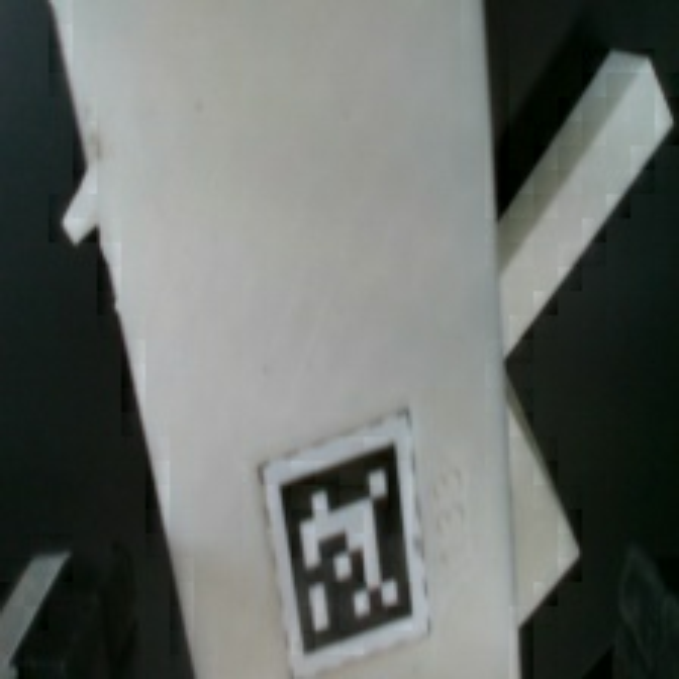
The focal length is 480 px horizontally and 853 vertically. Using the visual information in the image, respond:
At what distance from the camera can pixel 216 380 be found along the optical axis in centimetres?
7.6

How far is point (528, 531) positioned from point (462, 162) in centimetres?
7.1

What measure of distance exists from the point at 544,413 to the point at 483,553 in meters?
0.20

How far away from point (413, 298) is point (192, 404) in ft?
0.12

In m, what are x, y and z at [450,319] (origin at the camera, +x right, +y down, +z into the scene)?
(0.017, -0.001, 0.076)

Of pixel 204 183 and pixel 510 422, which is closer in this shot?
pixel 204 183

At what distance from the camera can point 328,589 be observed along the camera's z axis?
0.276ft

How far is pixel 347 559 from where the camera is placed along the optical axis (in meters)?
0.08

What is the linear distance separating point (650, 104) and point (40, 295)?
292 mm

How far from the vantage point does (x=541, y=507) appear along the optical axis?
0.12 m

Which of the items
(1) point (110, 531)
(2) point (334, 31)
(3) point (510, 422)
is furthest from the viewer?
(1) point (110, 531)

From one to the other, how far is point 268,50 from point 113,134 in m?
0.02

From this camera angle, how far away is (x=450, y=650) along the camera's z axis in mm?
88

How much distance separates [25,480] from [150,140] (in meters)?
0.26

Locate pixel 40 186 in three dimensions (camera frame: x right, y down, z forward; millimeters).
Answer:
(-149, -41, 235)

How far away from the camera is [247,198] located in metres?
0.07

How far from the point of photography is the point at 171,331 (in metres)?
0.07

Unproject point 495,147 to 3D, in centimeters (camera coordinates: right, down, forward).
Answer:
(7.4, -5.2, 23.5)

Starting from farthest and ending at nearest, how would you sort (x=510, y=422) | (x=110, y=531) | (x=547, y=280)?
(x=110, y=531) > (x=547, y=280) > (x=510, y=422)

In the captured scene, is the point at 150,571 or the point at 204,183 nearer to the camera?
the point at 204,183

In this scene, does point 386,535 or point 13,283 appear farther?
point 13,283

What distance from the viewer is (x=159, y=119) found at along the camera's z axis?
0.223 ft

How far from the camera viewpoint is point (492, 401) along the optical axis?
7.9 centimetres
